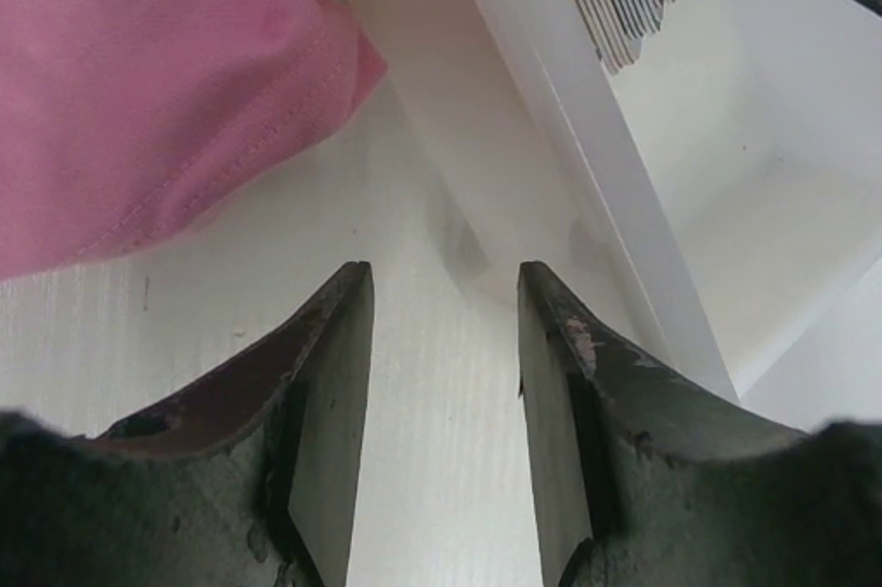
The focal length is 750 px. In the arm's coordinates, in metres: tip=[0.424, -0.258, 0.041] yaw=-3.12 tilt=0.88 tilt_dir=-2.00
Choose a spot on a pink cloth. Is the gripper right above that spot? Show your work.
Pink cloth: pixel (26, 44)
Where the gripper would land: (384, 249)
Offset right in the picture ≈ -0.070 m
Offset up in the picture ≈ 0.046 m
Picture right, in the arm's axes = (cos(yaw), sin(yaw)) = (cos(-3.12), sin(-3.12)) = (-1.000, -0.022)
Picture up, in the arm's axes = (-sin(yaw), cos(yaw)) = (0.022, -1.000)
Move = offset right · picture right + offset up · picture up = -0.070 · (-1.000, -0.022) + 0.046 · (0.022, -1.000) = (0.071, -0.044) m
New position = tip + move = (0.424, -0.258) + (0.071, -0.044) = (0.495, -0.302) m
Length of the move = √(0.071² + (-0.044)²) = 0.084 m
Lined up (within 0.02 m)? 0.084 ≥ 0.02, so no
